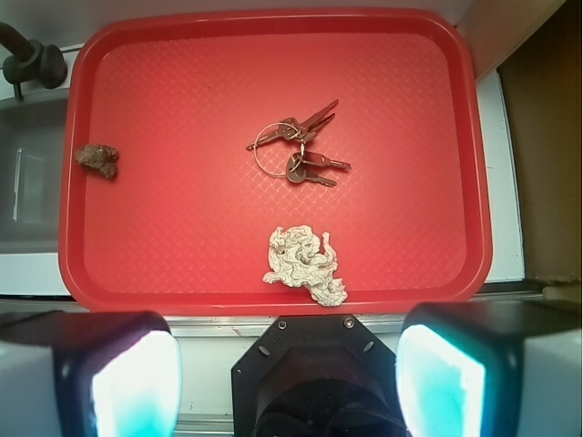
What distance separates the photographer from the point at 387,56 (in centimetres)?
30.6

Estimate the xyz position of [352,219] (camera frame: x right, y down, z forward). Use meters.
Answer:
(0.073, -0.003, 0.292)

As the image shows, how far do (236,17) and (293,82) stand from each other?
0.299 ft

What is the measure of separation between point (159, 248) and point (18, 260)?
16.8 centimetres

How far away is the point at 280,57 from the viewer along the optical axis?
1.016ft

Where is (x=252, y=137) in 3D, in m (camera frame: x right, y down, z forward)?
(-0.024, -0.087, 0.303)

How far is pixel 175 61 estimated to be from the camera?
31.4cm

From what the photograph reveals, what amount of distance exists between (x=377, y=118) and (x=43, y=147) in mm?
363

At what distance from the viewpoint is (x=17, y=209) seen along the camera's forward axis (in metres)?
0.31

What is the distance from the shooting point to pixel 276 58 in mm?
310

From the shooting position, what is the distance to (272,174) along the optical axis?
0.30 meters

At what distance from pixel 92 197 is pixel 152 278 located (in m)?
0.11

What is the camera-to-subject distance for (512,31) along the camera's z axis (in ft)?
0.74

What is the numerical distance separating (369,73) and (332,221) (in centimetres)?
16.0

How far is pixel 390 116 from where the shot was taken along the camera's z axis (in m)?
0.30

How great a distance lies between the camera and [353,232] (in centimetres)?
29.1

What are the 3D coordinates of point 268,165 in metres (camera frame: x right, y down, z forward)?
(-0.009, -0.058, 0.300)

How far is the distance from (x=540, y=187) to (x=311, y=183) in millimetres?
218
